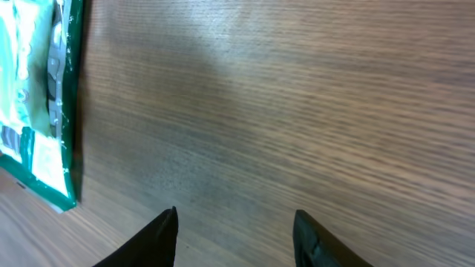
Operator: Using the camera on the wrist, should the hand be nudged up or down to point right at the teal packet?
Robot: Up.
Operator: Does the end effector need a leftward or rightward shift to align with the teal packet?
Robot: Left.
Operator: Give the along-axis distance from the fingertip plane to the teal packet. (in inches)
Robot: 5.7 in.
